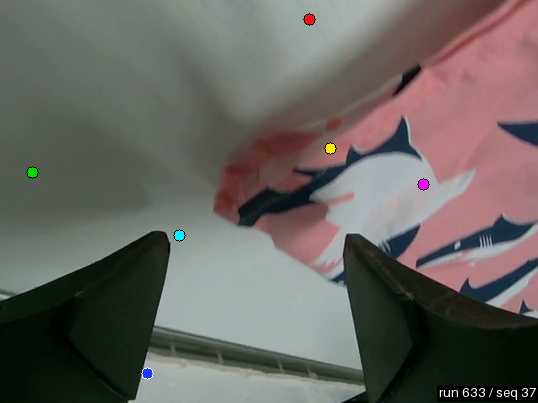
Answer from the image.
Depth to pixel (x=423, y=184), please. around 173 mm
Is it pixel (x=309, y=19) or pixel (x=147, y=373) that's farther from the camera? pixel (x=147, y=373)
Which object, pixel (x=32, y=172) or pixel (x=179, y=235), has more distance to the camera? pixel (x=179, y=235)
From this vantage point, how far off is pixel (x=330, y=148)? around 146 mm
